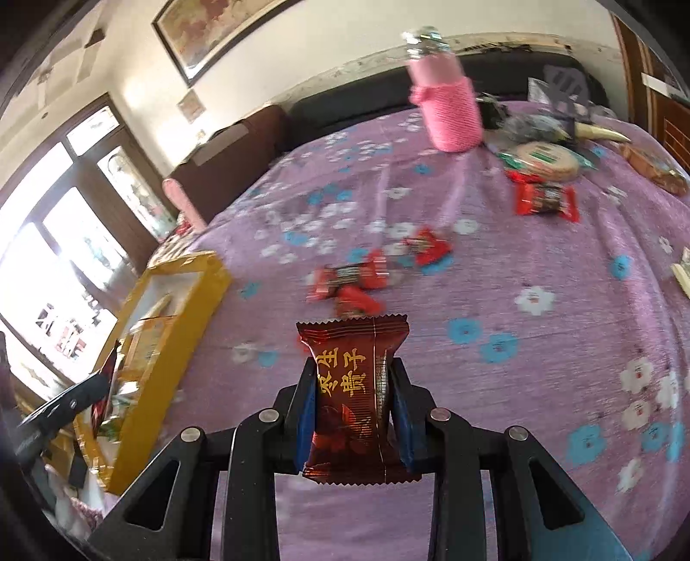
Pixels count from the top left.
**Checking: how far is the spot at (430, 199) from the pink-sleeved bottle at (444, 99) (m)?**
0.129 m

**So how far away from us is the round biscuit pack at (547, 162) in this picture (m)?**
0.171 m

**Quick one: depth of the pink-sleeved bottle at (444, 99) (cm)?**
21.3 cm

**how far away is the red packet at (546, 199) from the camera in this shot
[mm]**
146 mm

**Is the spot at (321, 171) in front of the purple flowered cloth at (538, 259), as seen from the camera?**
No

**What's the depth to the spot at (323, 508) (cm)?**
9.7 cm

